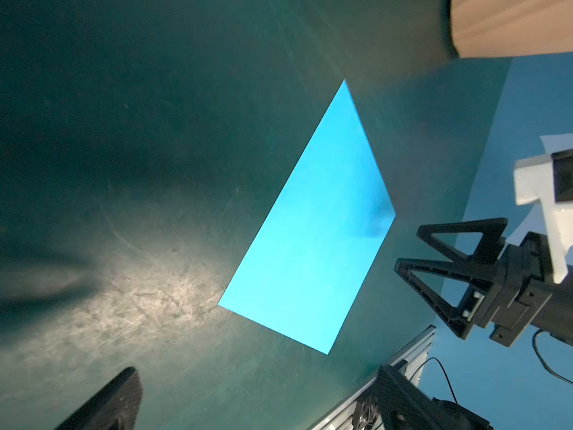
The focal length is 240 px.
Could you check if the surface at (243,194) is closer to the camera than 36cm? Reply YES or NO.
YES
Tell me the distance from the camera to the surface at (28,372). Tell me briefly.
It's about 9.5cm away.
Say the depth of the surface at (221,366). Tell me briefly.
It's roughly 17.6cm from the lens.
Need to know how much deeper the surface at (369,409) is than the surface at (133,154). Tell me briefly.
The surface at (369,409) is farther by 29.6cm.
